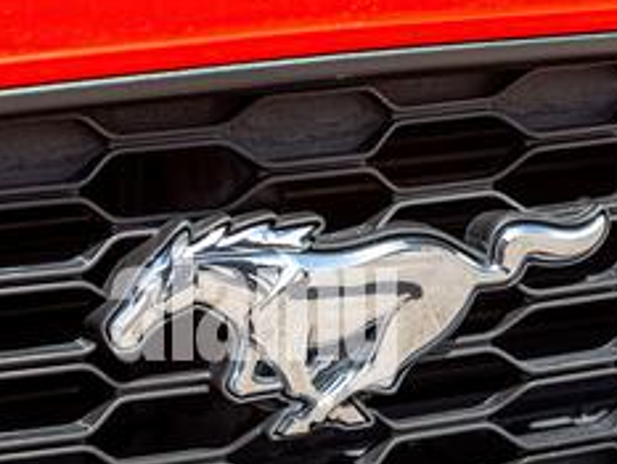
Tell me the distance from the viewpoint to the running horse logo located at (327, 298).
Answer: 38.4 in.
